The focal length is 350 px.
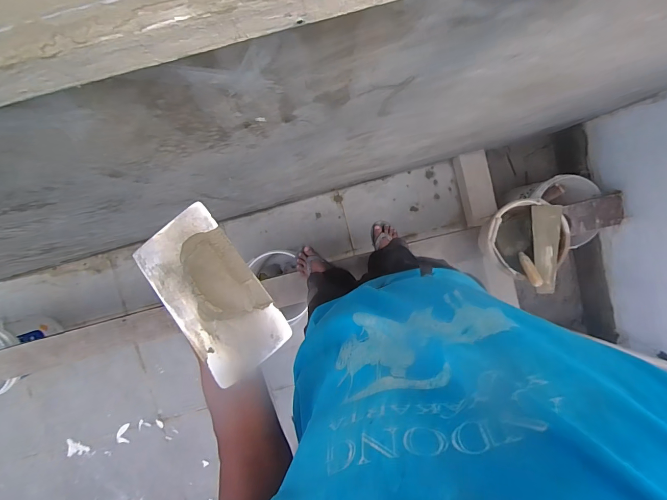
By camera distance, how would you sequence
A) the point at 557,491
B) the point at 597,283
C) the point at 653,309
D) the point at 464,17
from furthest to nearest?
the point at 597,283
the point at 653,309
the point at 464,17
the point at 557,491

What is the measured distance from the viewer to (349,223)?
64.72 inches

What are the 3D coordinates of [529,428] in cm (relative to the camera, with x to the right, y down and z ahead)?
(10.9, 9.9, 19.4)

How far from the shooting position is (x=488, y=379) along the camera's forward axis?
0.735 feet

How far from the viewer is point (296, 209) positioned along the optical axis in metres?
1.63

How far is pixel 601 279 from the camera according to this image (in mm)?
1554

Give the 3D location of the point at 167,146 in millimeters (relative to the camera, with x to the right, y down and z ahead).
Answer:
(-197, -122, 413)

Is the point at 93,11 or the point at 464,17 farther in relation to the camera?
the point at 464,17

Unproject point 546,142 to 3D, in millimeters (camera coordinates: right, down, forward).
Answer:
(988, -498, 1621)

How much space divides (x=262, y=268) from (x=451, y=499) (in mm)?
1440

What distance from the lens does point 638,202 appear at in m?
1.33

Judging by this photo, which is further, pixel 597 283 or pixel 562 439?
pixel 597 283

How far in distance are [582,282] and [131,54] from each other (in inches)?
76.93

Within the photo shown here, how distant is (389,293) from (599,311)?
164.2 centimetres

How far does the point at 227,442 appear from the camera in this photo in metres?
0.36

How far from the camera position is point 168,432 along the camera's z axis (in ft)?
5.44

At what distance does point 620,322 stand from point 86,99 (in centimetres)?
193.7

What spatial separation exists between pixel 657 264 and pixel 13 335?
2488 mm

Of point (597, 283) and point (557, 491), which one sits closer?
point (557, 491)

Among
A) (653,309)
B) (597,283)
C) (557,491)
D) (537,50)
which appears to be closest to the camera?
(557,491)

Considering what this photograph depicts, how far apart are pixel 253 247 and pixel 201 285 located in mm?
1307

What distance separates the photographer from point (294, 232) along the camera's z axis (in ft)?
5.35

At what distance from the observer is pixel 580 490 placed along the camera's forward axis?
0.524 feet
